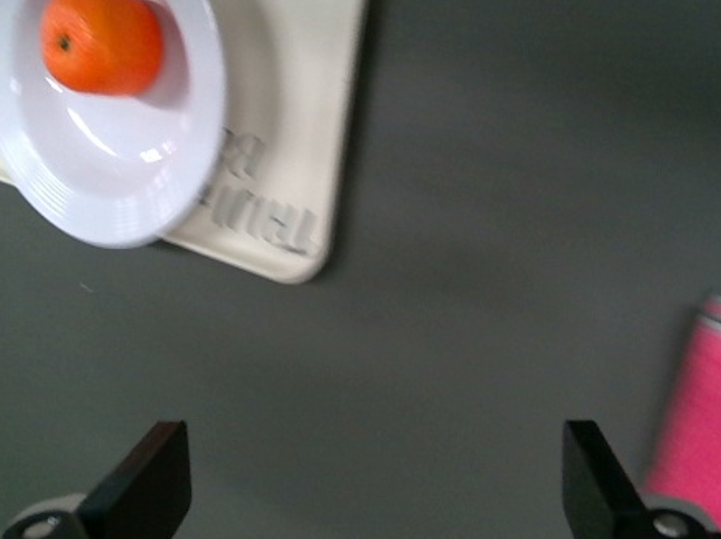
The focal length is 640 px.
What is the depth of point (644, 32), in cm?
31.6
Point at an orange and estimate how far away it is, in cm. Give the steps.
Pixel: (101, 35)
Endpoints: (42, 42), (162, 42)
Size in pixels = 162 − 42 = 120 px
Actual size ≈ 7.1 cm
Depth = focal length × actual size / size in pixels = 640 × 7.1 / 120 = 37.9 cm
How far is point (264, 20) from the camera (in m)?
0.40
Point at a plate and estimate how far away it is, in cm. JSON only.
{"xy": [113, 167], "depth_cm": 45.9}
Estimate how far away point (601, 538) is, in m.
0.12
